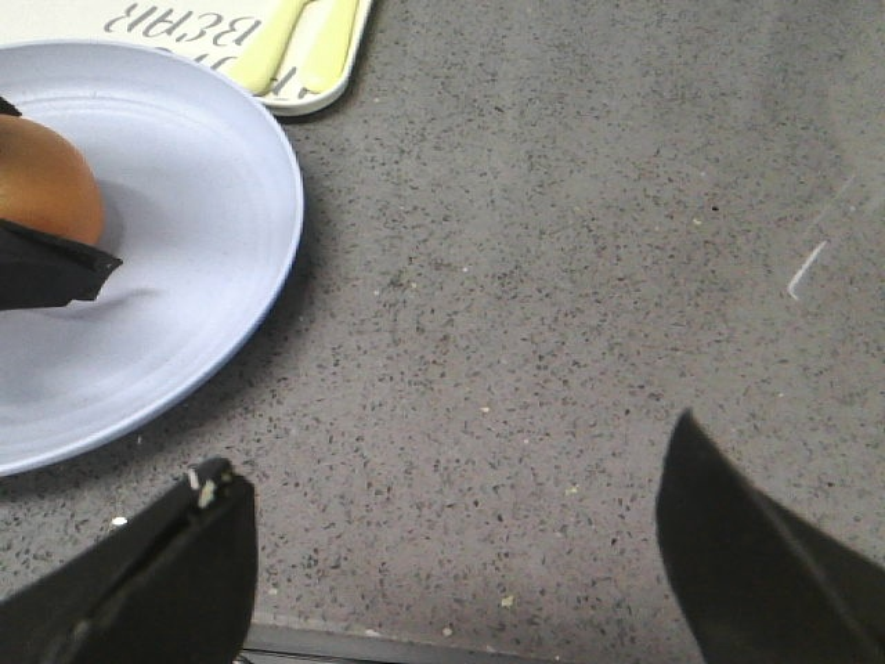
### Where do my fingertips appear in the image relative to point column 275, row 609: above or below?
above

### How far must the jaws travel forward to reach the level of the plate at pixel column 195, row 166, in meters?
approximately 0.237m

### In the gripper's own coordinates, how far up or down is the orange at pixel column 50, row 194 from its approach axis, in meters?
0.024m up

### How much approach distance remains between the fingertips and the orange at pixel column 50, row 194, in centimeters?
approximately 15.5cm

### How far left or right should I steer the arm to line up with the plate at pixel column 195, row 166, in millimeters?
122mm to the left

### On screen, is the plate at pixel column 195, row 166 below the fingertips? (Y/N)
N

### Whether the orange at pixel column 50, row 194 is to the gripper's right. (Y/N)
N

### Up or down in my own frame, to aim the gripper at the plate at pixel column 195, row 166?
up

